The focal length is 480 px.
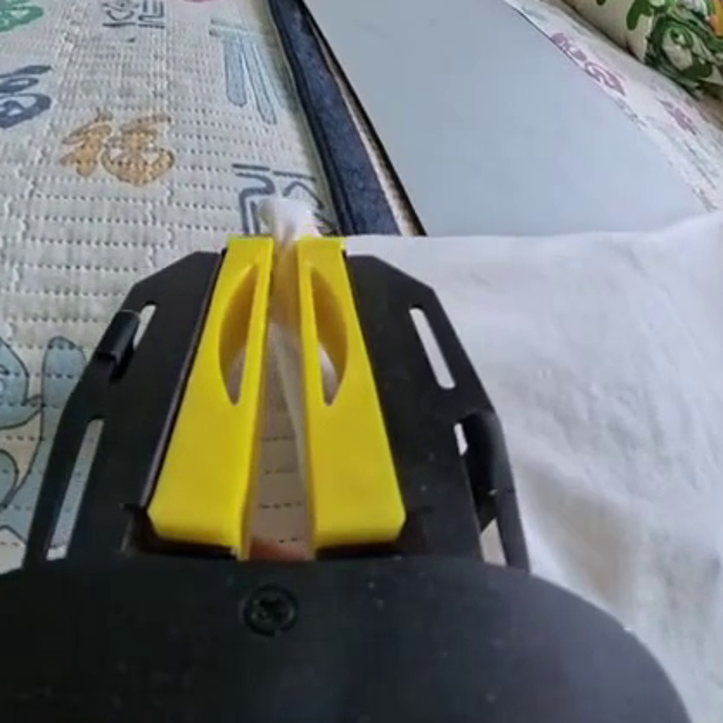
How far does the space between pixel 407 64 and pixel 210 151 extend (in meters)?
0.322

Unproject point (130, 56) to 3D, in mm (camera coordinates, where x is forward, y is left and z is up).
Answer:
(371, 225, 292)

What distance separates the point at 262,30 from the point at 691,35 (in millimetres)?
1790

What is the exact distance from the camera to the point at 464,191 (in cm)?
41.7

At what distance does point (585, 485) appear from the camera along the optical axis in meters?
0.281

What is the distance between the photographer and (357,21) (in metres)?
0.550

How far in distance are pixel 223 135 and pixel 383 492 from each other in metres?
0.370

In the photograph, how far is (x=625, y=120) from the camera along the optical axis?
711mm

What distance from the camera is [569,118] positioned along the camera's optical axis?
0.604 m

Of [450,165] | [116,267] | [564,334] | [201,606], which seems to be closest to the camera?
[201,606]

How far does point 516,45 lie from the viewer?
2.361ft

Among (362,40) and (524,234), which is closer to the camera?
(524,234)

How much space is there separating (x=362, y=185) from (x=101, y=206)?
0.208 m

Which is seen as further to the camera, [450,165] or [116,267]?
[450,165]

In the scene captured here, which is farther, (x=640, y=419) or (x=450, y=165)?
(x=450, y=165)

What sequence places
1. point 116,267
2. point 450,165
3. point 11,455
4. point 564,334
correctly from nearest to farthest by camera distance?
point 11,455 → point 116,267 → point 564,334 → point 450,165

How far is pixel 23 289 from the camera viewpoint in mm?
245

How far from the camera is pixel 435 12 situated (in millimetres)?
675

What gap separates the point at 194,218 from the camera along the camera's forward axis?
0.312m

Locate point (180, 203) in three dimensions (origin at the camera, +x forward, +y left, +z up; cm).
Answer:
(31.3, 12.8, 10.9)

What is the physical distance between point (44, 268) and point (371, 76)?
402 millimetres

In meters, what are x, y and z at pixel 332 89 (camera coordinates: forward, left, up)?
(0.445, 0.024, 0.278)
